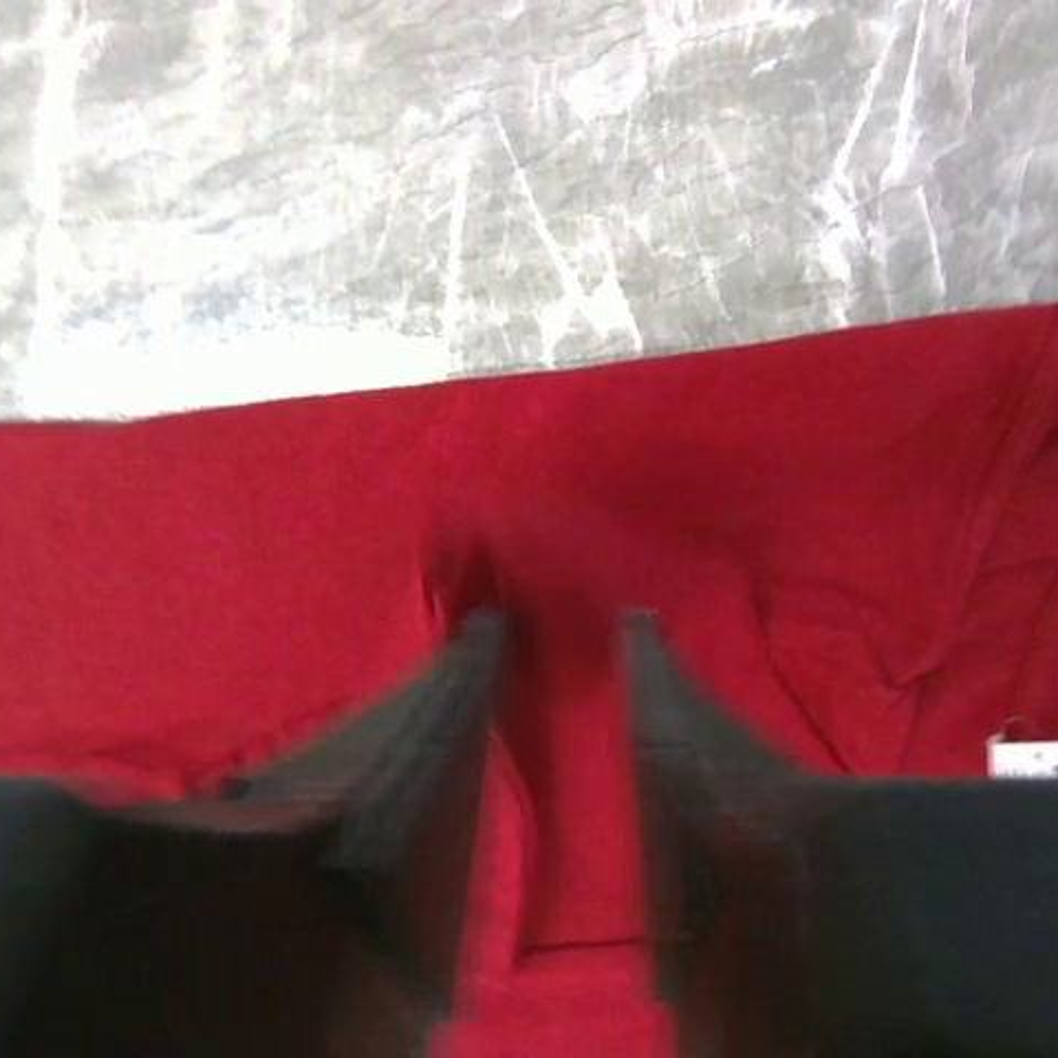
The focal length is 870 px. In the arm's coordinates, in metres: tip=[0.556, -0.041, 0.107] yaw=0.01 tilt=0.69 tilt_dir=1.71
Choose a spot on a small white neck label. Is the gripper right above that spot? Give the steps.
Small white neck label: pixel (1010, 759)
Spot straight below the gripper: (607, 535)
Gap right in the image ≈ 0.106 m
Gap up in the image ≈ -0.058 m
Image right, in the arm's axes = (cos(yaw), sin(yaw)) = (cos(0.01), sin(0.01)) = (1.000, 0.010)
Image up, in the arm's axes = (-sin(yaw), cos(yaw)) = (-0.010, 1.000)
Move = gap right * image right + gap up * image up = 0.106 * (1.000, 0.010) + (-0.058) * (-0.010, 1.000) = (0.107, -0.057) m
Goal = tip + move = (0.556, -0.041) + (0.107, -0.057) = (0.663, -0.098) m
Distance to move = sqrt(0.107^2 + (-0.057)^2) = 0.121 m
Lined up (within 0.02 m)? 0.121 >= 0.02, so no
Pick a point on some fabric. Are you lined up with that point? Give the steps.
Fabric: pixel (898, 534)
Spot straight below the gripper: (607, 535)
Gap right in the image ≈ 0.073 m
Gap up in the image ≈ 0.002 m
Image right, in the arm's axes = (cos(yaw), sin(yaw)) = (cos(0.01), sin(0.01)) = (1.000, 0.010)
Image up, in the arm's axes = (-sin(yaw), cos(yaw)) = (-0.010, 1.000)
Move = gap right * image right + gap up * image up = 0.073 * (1.000, 0.010) + 0.002 * (-0.010, 1.000) = (0.073, 0.003) m
Goal = tip + move = (0.556, -0.041) + (0.073, 0.003) = (0.629, -0.038) m
Distance to move = sqrt(0.073^2 + 0.003^2) = 0.073 m
Lined up (within 0.02 m)? 0.073 >= 0.02, so no
